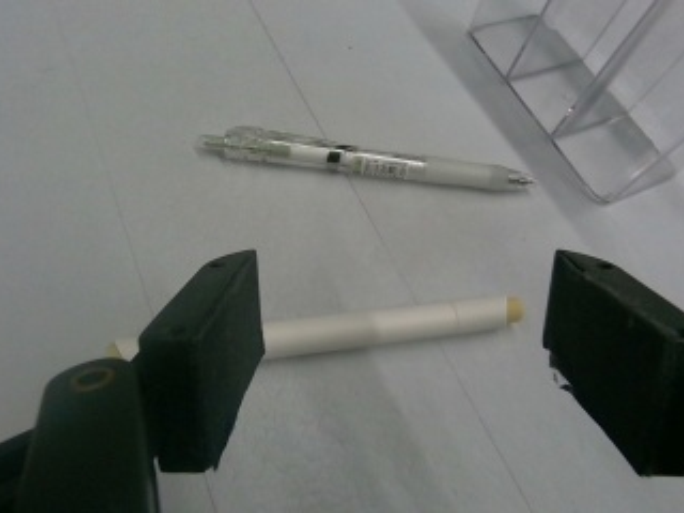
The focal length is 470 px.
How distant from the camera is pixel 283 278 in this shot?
0.18 m

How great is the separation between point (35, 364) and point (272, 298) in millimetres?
80

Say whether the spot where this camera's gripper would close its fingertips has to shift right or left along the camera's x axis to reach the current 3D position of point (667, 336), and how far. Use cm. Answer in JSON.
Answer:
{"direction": "right", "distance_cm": 3.3}

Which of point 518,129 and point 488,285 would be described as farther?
point 518,129

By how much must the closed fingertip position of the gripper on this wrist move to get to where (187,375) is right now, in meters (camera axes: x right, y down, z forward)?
(-0.036, 0.011, -0.044)

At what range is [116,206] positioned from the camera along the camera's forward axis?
0.610 feet

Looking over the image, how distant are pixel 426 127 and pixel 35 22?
7.47 inches

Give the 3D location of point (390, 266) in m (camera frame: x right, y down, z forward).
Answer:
(0.020, 0.004, 0.189)

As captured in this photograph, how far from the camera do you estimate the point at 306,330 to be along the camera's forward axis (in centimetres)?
16.6

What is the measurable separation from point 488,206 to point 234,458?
146 millimetres

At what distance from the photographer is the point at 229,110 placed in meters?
0.21

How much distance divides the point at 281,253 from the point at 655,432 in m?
0.14

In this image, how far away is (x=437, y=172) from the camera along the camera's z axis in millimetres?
205

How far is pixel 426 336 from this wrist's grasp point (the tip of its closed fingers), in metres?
0.07

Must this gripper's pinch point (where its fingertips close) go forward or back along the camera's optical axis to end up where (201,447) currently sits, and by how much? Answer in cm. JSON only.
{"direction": "back", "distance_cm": 4.2}

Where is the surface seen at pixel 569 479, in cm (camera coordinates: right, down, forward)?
(8.1, 7.9, 16.1)

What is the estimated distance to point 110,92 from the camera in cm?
20.9

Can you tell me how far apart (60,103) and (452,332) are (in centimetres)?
19.0

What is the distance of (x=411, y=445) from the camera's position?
6.28 inches

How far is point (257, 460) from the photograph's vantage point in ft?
0.50

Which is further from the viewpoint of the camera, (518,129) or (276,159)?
(518,129)

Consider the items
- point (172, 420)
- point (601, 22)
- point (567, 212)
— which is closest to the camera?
point (172, 420)

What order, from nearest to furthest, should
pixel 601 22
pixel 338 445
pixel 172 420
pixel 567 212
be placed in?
1. pixel 172 420
2. pixel 338 445
3. pixel 601 22
4. pixel 567 212

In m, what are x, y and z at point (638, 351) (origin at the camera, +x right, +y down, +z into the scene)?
(0.047, 0.015, 0.071)

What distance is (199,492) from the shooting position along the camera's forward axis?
146mm

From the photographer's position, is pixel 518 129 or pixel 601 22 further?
pixel 518 129

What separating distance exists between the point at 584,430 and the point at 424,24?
218mm
